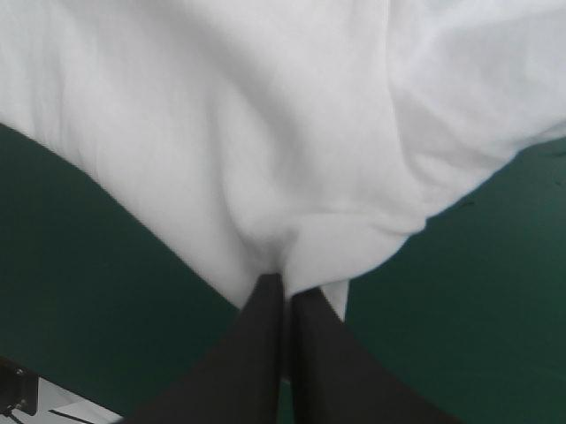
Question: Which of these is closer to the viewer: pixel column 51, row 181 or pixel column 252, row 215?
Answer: pixel column 252, row 215

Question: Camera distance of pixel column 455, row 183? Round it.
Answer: 14 centimeters

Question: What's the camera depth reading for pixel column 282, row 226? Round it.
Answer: 14 centimeters

